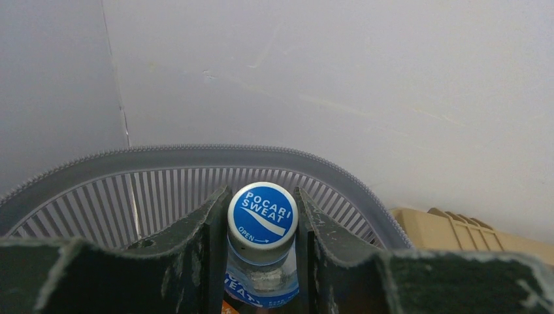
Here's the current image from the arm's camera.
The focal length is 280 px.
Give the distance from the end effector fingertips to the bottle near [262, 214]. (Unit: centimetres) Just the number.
3.6
